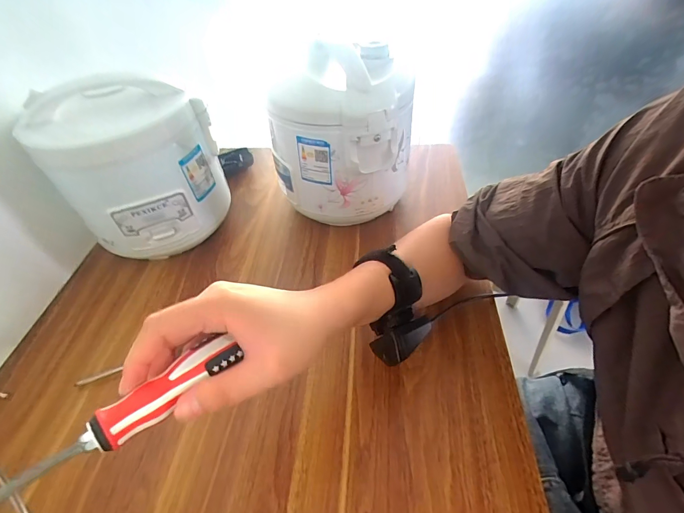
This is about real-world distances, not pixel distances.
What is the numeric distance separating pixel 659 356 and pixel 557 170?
16.7 centimetres

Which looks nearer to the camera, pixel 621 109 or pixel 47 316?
pixel 47 316

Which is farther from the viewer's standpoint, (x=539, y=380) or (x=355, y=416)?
(x=539, y=380)

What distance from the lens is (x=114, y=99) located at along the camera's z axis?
0.47m

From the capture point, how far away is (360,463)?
0.34 meters

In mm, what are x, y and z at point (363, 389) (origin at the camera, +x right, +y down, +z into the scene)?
(23, 143, 387)

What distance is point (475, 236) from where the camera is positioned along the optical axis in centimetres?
37.3

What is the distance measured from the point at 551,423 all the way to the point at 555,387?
5.9 cm

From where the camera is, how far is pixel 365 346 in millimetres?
421

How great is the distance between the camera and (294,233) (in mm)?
570

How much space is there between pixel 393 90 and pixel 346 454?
17.28 inches

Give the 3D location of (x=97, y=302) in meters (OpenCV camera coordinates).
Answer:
(-0.342, 0.064, 0.501)

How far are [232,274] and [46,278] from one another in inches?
9.90

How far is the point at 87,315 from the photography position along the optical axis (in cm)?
48.6

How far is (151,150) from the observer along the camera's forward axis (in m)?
0.42

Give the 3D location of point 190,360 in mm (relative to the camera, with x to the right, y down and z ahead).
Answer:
(-100, 69, 237)

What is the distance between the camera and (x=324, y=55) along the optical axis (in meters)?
0.53

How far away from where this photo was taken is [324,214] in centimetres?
53.1

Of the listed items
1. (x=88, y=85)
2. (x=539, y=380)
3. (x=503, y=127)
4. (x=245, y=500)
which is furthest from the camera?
(x=503, y=127)

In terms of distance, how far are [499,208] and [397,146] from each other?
0.18 metres

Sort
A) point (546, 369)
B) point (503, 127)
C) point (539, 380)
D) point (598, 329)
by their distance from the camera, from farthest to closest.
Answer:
1. point (503, 127)
2. point (546, 369)
3. point (539, 380)
4. point (598, 329)

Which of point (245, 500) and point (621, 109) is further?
point (621, 109)

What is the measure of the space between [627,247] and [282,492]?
34.3 centimetres
